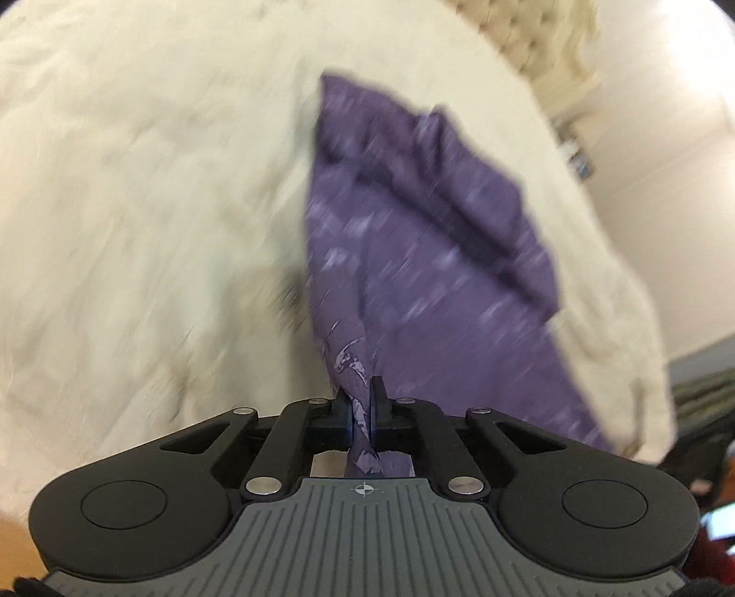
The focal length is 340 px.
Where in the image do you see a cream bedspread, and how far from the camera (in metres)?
[138, 206], 0.162 metres

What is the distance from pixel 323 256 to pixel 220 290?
7.7 centimetres

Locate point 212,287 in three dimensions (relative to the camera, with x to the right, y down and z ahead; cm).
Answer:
(-9.1, -1.2, 18.6)

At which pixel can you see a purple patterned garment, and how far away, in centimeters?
[427, 239], 33.9 centimeters

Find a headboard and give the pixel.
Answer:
(551, 41)

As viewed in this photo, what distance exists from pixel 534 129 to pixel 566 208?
17.91 inches

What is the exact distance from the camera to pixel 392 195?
33.0 centimetres

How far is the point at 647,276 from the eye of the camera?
1.571 metres

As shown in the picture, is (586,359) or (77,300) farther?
(586,359)

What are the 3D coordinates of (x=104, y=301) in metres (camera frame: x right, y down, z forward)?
(-0.134, -0.003, 0.136)

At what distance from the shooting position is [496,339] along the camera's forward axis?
1.118ft

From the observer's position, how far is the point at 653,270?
1542 mm

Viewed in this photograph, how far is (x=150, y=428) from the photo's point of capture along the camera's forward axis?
0.463ft

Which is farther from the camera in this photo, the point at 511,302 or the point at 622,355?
the point at 622,355

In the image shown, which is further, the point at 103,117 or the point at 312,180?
the point at 312,180

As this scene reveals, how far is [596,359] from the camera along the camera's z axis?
52.9 centimetres

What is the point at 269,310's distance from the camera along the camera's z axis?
0.207 meters

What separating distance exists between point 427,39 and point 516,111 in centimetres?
40.9

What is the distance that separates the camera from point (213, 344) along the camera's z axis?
0.579ft

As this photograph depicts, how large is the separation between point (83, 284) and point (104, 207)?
1.94 inches
